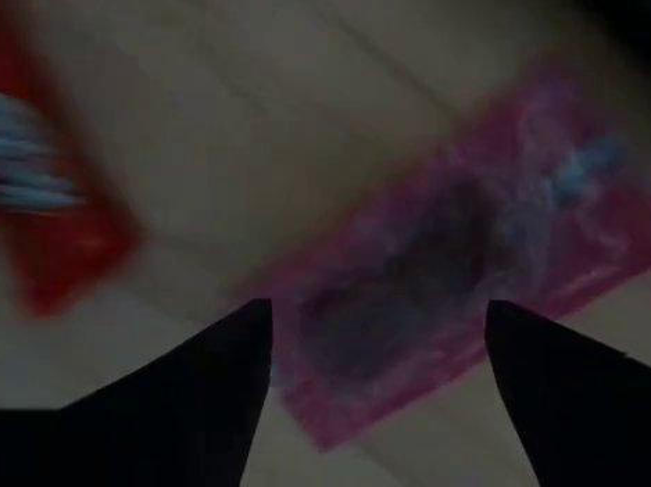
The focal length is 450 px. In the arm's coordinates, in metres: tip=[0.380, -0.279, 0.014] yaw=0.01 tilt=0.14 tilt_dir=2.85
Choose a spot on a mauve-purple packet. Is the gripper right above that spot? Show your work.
Mauve-purple packet: at (478, 293)
Where the gripper would land: (388, 284)
Offset right in the image ≈ 0.025 m
Offset up in the image ≈ -0.001 m
Image right, in the arm's axes = (cos(yaw), sin(yaw)) = (cos(0.01), sin(0.01)) = (1.000, 0.010)
Image up, in the arm's axes = (-sin(yaw), cos(yaw)) = (-0.010, 1.000)
Move = offset right × image right + offset up × image up = 0.025 × (1.000, 0.010) + (-0.001) × (-0.010, 1.000) = (0.025, -0.001) m
Target = tip + move = (0.380, -0.279) + (0.025, -0.001) = (0.405, -0.280) m
Length of the move = √(0.025² + (-0.001)²) = 0.025 m
Lined up (within 0.02 m)? 0.025 ≥ 0.02, so no
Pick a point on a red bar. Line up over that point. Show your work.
Red bar: at (14, 168)
Where the gripper would land: (388, 284)
Offset right in the image ≈ -0.093 m
Offset up in the image ≈ 0.034 m
Image right, in the arm's axes = (cos(yaw), sin(yaw)) = (cos(0.01), sin(0.01)) = (1.000, 0.010)
Image up, in the arm's axes = (-sin(yaw), cos(yaw)) = (-0.010, 1.000)
Move = offset right × image right + offset up × image up = -0.093 × (1.000, 0.010) + 0.034 × (-0.010, 1.000) = (-0.093, 0.033) m
Target = tip + move = (0.380, -0.279) + (-0.093, 0.033) = (0.287, -0.246) m
Length of the move = √((-0.093)² + 0.033²) = 0.099 m
Lined up already (within 0.02 m)? 0.099 ≥ 0.02, so no
